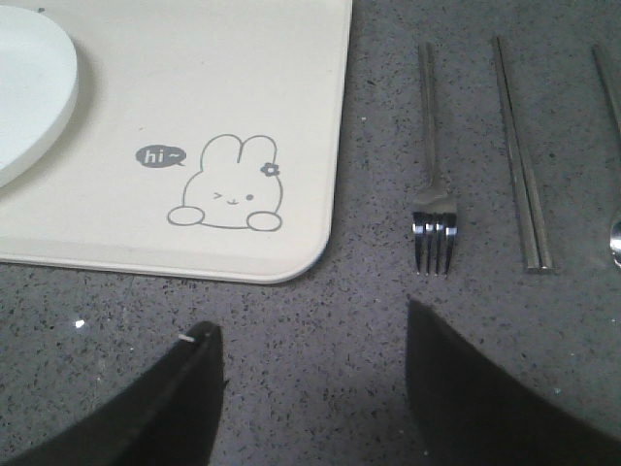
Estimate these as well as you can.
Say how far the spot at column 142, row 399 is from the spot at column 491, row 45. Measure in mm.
352 mm

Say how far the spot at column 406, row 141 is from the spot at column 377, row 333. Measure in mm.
128 mm

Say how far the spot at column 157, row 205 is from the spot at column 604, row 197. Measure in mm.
262 mm

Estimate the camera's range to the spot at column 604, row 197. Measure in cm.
27.9 cm

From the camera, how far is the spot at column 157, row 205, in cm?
28.7 cm

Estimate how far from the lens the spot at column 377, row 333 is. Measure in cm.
24.4 cm

